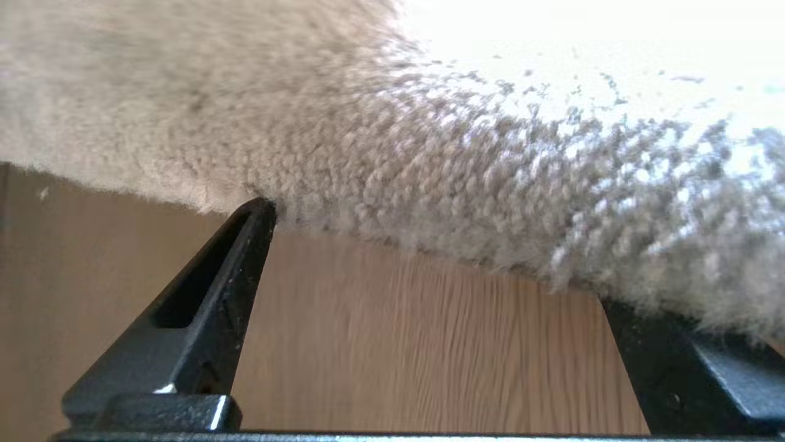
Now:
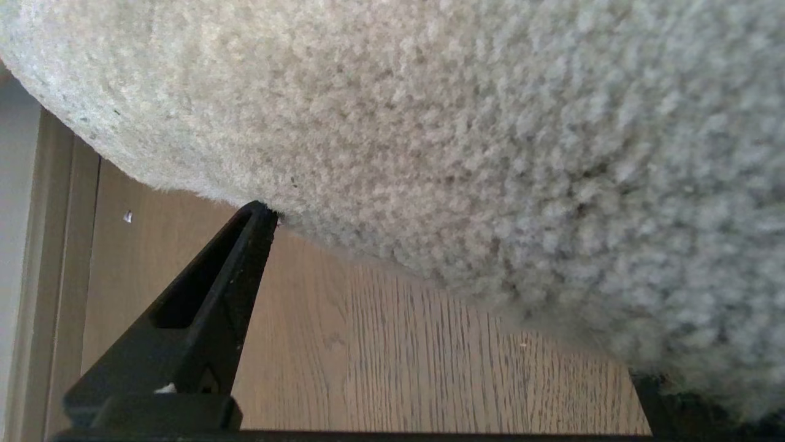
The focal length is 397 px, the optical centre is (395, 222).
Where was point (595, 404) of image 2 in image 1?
[377, 333]
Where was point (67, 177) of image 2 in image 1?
out of view
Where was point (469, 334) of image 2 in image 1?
[307, 291]
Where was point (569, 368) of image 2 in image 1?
[363, 311]
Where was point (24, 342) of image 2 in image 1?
out of view
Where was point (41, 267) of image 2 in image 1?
out of view
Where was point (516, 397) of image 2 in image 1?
[333, 333]
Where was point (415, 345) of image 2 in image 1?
[272, 301]
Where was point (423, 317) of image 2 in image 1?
[278, 280]
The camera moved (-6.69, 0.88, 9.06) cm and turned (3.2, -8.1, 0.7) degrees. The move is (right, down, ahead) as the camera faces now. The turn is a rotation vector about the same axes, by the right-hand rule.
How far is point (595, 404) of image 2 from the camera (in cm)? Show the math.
Same point in image 1: (377, 333)
Lens distortion: small
Corrected for the turn = (377, 333) rotated by (-3.2, 8.1, -0.7) degrees = (435, 358)
Parallax in x = 435 - 595 = -160 px
Pixels from centre = 435 - 395 = 40 px
Depth = (focal length · move right - pixels from centre · move ahead) / parallax = (397 · (-6.69) - 40 · 9.06) / (-160) = (-2655.93 - 362.4) / (-160) = -3018.33 / (-160) = 18.9 cm
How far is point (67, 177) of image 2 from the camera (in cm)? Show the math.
Same point in image 1: out of view, so can't triangulate
Depth ≈ 54.7 cm
